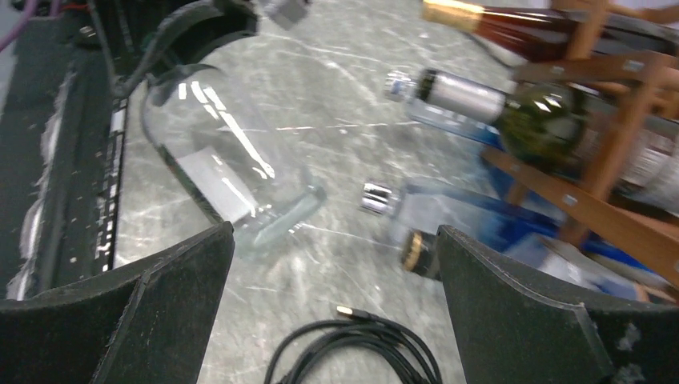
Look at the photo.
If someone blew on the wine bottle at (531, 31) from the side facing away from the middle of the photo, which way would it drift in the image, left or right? Left.
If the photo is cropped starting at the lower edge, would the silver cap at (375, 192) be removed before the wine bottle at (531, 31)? Yes.
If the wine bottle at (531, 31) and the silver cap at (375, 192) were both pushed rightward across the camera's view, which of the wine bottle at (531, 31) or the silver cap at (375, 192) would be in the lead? The wine bottle.
